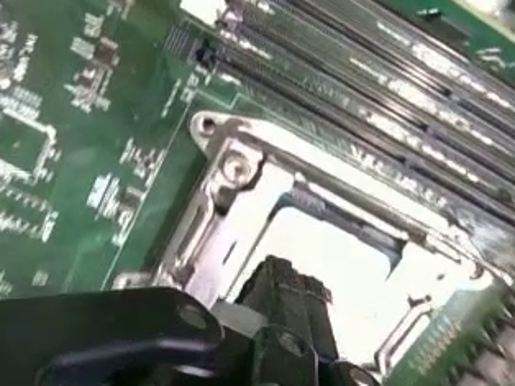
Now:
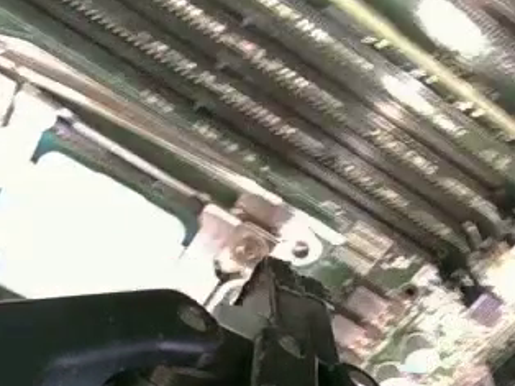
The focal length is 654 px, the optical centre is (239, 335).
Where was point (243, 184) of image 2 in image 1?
[433, 223]
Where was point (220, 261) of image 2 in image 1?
[412, 289]
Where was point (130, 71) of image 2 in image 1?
[354, 140]
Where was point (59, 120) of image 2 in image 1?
[295, 183]
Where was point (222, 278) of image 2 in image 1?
[412, 304]
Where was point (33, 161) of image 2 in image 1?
[270, 217]
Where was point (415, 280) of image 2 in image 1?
out of view
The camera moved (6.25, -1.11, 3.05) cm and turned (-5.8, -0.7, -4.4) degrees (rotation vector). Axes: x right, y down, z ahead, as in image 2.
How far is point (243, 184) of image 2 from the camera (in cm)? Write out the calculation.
Same point in image 1: (433, 223)
Lens distortion: small
With the camera's turn undone = (433, 223) rotated by (5.8, 0.7, 4.4) degrees = (457, 169)
Parallax in x = 457 - 243 = 214 px
Pixels from centre = 457 - 239 = 218 px
Depth = (focal length * move right - pixels from centre * move ahead) / parallax = (654 * 6.25 - 218 * 3.05) / 214 = (4087.5 - 664.9) / 214 = 3422.6 / 214 = 16.0 cm
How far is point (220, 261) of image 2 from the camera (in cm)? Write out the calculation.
Same point in image 1: (412, 289)
Lens distortion: small
With the camera's turn undone = (412, 289) rotated by (5.8, 0.7, 4.4) degrees = (428, 236)
Parallax in x = 428 - 220 = 208 px
Pixels from centre = 428 - 239 = 189 px
Depth = (focal length * move right - pixels from centre * move ahead) / parallax = (654 * 6.25 - 189 * 3.05) / 208 = (4087.5 - 576.45) / 208 = 3511.05 / 208 = 16.9 cm
